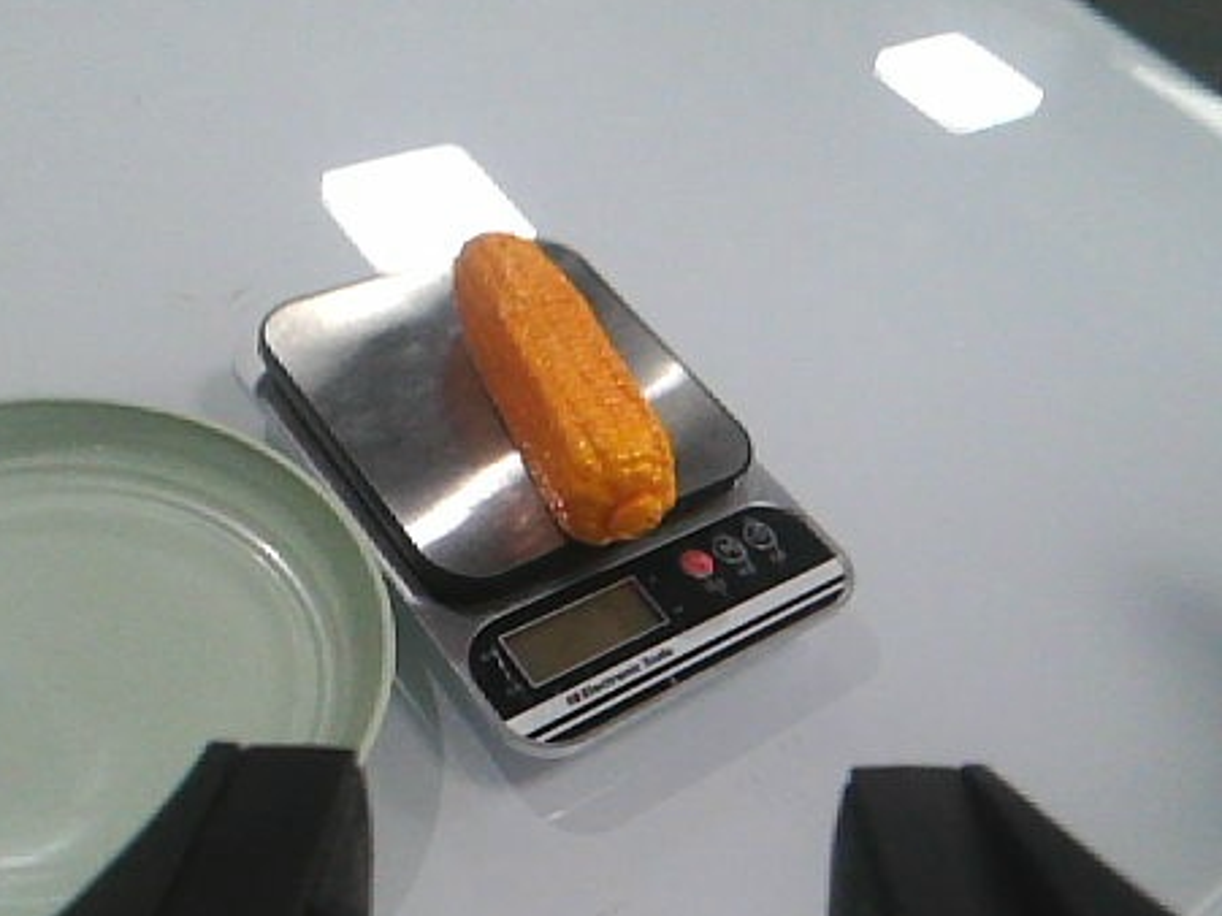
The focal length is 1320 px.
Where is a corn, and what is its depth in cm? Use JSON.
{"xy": [592, 437], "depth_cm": 40.5}
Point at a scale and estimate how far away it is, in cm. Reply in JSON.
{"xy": [567, 635], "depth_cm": 41.9}
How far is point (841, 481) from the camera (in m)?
0.529
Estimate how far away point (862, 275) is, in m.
0.627
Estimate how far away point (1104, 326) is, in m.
0.636
